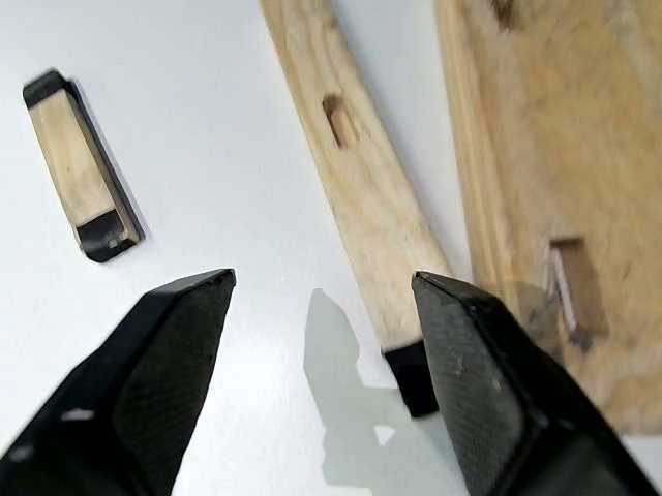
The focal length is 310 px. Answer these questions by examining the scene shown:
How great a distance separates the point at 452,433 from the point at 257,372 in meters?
0.090

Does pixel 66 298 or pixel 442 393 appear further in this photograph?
pixel 66 298

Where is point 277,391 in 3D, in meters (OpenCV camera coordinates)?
(-0.024, 0.055, 0.136)

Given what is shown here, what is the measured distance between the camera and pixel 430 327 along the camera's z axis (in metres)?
0.086

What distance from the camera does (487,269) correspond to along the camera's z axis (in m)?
0.132

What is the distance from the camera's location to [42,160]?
0.178 meters

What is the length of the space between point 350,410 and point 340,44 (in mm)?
174

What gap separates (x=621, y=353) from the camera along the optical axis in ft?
0.382

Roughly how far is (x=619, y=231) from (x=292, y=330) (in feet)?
0.456

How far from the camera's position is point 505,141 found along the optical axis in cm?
13.4

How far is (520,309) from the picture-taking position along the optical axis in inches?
4.84

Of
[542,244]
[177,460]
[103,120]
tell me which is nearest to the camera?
[177,460]

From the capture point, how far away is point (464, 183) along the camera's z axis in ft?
0.472

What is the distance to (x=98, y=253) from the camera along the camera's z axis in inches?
5.87

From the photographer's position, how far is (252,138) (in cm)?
16.7

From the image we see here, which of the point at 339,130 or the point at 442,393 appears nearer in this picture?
the point at 442,393

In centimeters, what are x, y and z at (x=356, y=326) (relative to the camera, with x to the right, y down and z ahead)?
(1.0, 2.7, 13.9)

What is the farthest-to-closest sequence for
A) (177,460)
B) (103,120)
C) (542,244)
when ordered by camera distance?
(103,120) → (542,244) → (177,460)

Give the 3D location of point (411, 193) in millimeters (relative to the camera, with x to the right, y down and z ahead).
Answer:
(33, -30, 132)

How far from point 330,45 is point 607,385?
190 millimetres

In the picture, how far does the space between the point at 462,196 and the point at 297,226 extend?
0.259ft

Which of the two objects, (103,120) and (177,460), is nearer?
(177,460)

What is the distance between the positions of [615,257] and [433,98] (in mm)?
109
